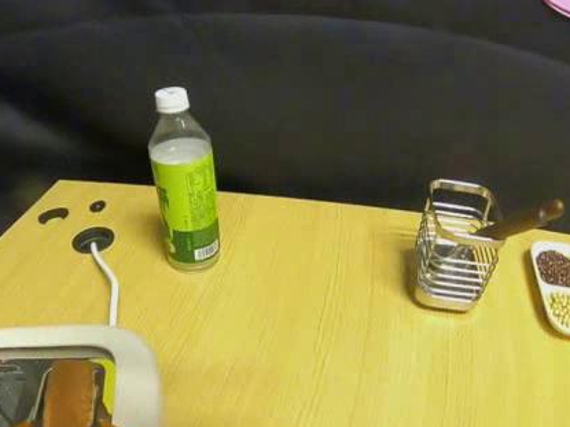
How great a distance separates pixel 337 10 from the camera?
484 millimetres

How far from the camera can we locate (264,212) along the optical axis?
0.578 m

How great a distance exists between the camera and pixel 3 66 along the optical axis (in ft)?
1.784

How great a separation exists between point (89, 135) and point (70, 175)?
0.095 m

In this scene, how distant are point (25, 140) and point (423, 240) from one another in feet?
1.953

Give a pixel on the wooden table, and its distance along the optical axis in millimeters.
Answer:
(320, 397), 340 millimeters

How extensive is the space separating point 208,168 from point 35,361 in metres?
0.288

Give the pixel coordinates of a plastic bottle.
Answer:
[184,183]

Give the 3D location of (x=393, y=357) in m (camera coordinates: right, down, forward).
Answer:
(0.108, 0.137, 0.380)

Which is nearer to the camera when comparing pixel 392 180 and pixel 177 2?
pixel 177 2

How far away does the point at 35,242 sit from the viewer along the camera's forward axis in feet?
1.648

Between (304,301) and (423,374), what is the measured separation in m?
0.146

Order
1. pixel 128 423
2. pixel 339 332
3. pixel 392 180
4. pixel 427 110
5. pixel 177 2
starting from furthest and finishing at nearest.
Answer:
pixel 392 180 > pixel 427 110 > pixel 177 2 > pixel 339 332 > pixel 128 423

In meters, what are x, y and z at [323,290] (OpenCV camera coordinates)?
(0.042, 0.085, 0.453)

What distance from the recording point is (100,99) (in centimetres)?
57.6

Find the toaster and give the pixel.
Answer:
[18, 397]

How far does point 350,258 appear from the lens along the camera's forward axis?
49.9 cm

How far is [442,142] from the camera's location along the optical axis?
1.848 feet

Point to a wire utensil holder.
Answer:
[451, 247]

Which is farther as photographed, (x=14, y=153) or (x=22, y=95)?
(x=14, y=153)

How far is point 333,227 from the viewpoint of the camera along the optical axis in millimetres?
551
